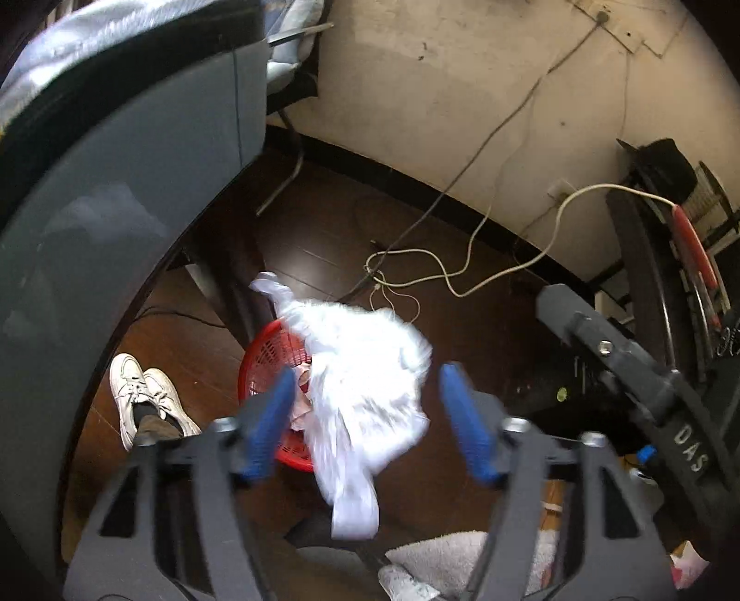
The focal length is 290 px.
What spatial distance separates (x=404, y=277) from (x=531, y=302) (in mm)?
538

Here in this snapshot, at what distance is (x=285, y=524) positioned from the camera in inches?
20.80

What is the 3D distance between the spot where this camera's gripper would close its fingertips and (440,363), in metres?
0.73

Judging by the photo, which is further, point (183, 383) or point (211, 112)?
point (183, 383)

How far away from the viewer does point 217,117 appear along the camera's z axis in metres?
0.10

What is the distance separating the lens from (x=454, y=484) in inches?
26.07

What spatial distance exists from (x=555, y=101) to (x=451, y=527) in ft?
4.08

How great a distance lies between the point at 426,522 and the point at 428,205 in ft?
3.54

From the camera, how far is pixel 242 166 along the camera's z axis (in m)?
0.15

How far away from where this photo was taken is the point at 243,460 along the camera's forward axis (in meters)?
0.06

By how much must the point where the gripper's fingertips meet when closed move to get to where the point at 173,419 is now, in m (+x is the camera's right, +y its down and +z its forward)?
(-0.461, 0.252, 0.371)

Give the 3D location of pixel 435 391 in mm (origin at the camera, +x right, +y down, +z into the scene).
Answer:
(187, 273, 772)

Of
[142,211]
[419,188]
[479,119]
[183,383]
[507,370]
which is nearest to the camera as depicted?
[142,211]

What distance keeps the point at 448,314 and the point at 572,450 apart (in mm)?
846

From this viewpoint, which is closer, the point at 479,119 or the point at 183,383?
the point at 183,383

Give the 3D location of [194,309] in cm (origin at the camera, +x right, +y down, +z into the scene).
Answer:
(-50.8, 3.8, 70.5)

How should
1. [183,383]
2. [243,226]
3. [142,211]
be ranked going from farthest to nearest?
1. [183,383]
2. [243,226]
3. [142,211]

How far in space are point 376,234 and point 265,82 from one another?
0.86 metres

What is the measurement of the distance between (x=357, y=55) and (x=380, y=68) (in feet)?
0.28

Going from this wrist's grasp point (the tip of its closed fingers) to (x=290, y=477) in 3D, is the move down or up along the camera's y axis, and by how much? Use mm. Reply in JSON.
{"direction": "down", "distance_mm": 419}

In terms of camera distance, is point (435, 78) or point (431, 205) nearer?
point (435, 78)

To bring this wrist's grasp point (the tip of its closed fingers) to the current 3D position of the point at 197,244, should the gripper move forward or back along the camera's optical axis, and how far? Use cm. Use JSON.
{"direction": "forward", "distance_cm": 6.6}

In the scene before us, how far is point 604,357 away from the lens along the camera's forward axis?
0.254ft

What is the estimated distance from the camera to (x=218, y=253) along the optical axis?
220 mm

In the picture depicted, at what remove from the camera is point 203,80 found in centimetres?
7.5

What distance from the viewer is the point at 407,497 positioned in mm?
625

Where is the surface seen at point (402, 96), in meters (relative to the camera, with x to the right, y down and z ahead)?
(0.096, -0.613, 0.713)
